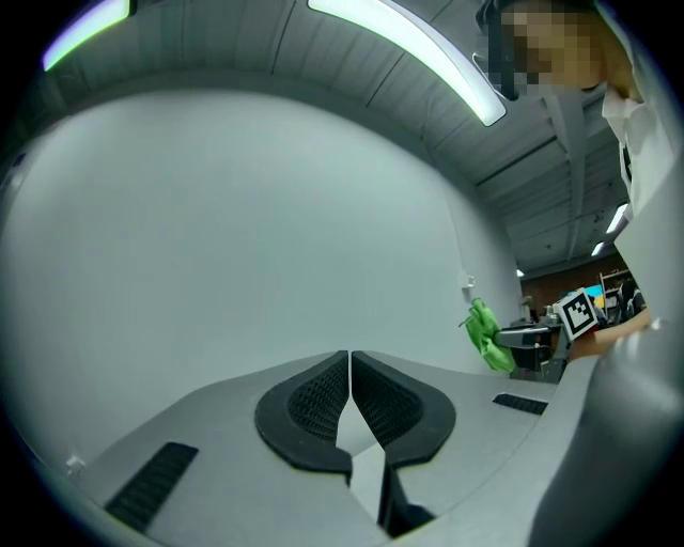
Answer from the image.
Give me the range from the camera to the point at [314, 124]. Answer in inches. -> I'd estimate 23.5 in.
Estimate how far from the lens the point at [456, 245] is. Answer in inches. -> I'd say 33.0 in.
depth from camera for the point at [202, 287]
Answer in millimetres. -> The depth is 319 mm.
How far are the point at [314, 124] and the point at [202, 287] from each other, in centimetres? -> Around 81.6 cm, point to point.
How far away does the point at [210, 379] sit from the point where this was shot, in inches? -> I'd say 10.8 in.
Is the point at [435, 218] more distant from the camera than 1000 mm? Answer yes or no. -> No
